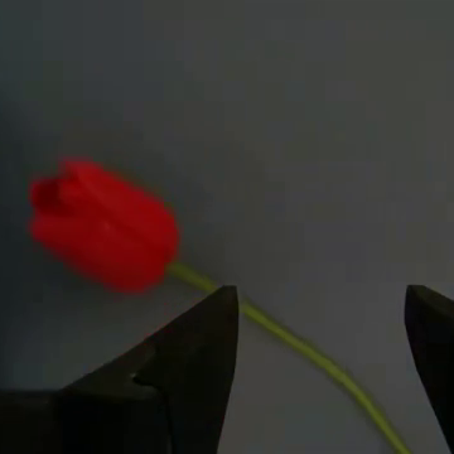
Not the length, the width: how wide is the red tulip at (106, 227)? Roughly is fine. around 3 cm
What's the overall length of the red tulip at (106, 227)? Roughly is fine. around 5 cm
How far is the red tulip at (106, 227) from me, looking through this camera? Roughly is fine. around 12 cm
